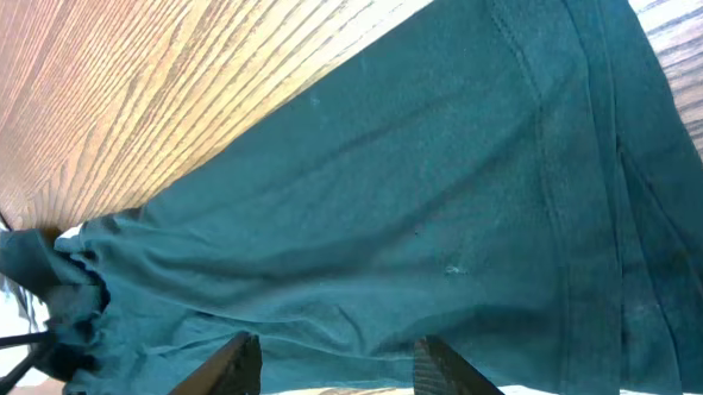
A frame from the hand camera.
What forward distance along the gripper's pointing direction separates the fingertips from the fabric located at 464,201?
Still 12.1 cm.
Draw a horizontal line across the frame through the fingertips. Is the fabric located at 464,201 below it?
No.
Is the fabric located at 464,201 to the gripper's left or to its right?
Should be right.
